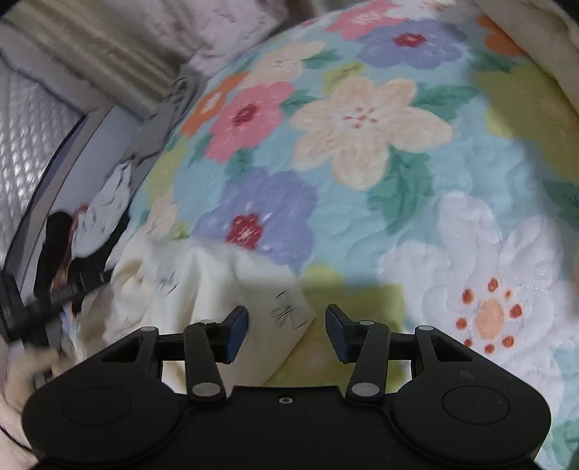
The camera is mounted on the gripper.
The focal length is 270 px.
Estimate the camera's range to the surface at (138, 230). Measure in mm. 434 millimetres
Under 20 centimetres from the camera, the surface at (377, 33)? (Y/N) N
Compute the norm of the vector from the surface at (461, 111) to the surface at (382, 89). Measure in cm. 9.1 centimetres
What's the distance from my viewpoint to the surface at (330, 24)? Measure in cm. 35.3 centimetres
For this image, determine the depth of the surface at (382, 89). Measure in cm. 22.7 centimetres
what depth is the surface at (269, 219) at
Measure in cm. 24.0 centimetres
